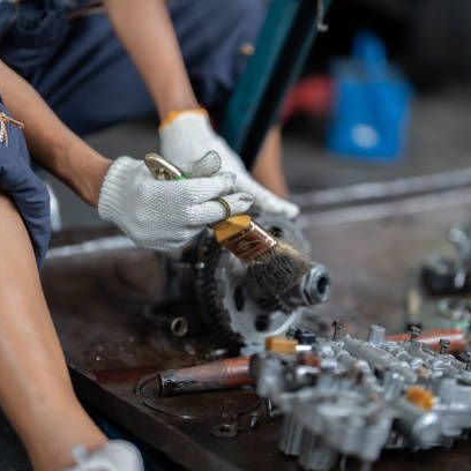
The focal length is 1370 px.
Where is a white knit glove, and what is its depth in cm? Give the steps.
Location: (167, 201)
Opposite edges: (98, 206), (252, 196)
Size in the image = √((252 − 98)² + (206 − 196)²) = 154 px
Real size ≈ 15.3 cm
Depth = focal length × real size / size in the image = 1370 × 15.3 / 154 = 136.1 cm
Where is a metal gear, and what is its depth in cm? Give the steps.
Location: (231, 291)
Opposite edges: (230, 341), (260, 215)
Size in the image = √((260 − 230)² + (341 − 215)²) = 130 px
Real size ≈ 13.9 cm
Depth = focal length × real size / size in the image = 1370 × 13.9 / 130 = 146.5 cm
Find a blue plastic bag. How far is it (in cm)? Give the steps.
Location: (368, 104)
Opposite edges: (367, 31), (369, 157)
Size in the image = √((369 − 367)² + (157 − 31)²) = 126 px
Real size ≈ 24.6 cm
Depth = focal length × real size / size in the image = 1370 × 24.6 / 126 = 267.5 cm
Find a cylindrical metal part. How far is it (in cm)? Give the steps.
Location: (206, 376)
Opposite edges: (157, 384), (248, 369)
Size in the image = √((248 − 157)² + (384 − 369)²) = 92 px
Real size ≈ 9.2 cm
Depth = focal length × real size / size in the image = 1370 × 9.2 / 92 = 137.0 cm
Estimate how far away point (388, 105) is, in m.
2.646
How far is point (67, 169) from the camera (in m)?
1.442
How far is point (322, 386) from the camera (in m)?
1.194
